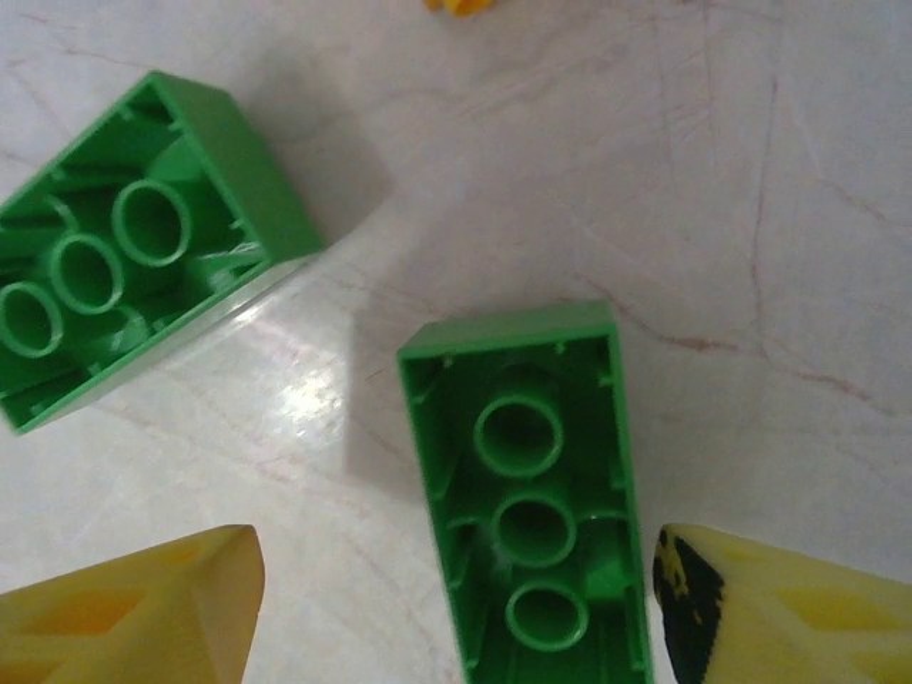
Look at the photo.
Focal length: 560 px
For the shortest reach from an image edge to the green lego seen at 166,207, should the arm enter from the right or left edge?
left

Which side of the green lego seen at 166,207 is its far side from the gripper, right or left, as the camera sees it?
left

